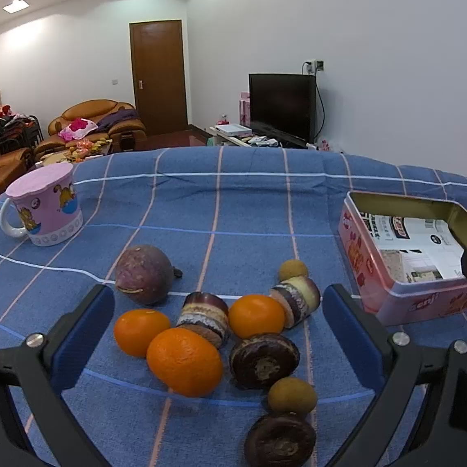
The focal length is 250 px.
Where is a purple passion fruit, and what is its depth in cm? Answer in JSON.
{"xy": [145, 281], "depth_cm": 17.6}
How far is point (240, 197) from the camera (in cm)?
31.6
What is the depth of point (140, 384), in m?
0.13
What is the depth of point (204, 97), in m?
3.43
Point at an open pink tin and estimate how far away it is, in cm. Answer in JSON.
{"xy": [360, 262], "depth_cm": 20.0}
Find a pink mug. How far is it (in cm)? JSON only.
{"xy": [45, 209], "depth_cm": 24.8}
